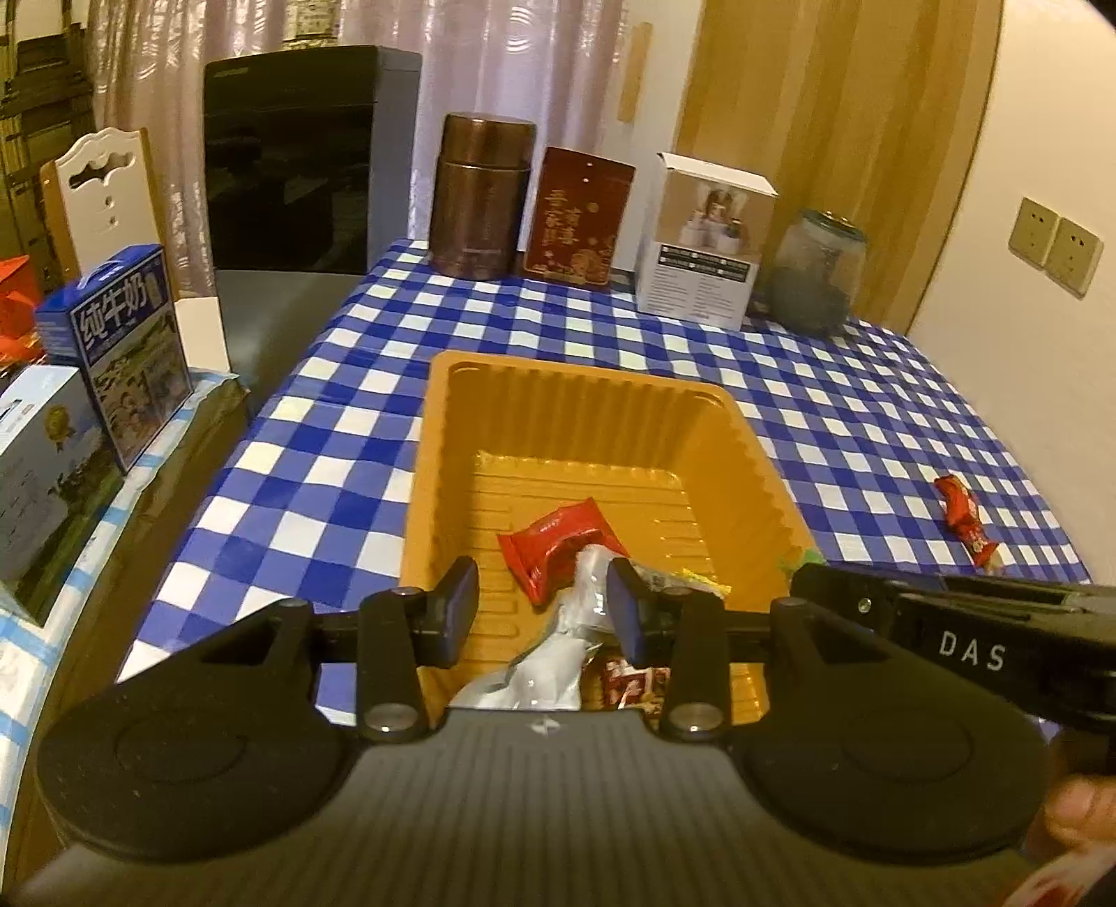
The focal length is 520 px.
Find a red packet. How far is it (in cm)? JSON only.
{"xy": [559, 545], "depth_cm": 26.3}
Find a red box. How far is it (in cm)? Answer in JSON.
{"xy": [579, 217], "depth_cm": 56.9}
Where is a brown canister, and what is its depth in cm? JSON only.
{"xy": [482, 196], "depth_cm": 54.2}
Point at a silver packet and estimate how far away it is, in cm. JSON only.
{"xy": [559, 649], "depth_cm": 22.3}
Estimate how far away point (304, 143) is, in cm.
63.8
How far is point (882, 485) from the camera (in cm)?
40.8
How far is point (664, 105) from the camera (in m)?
0.65
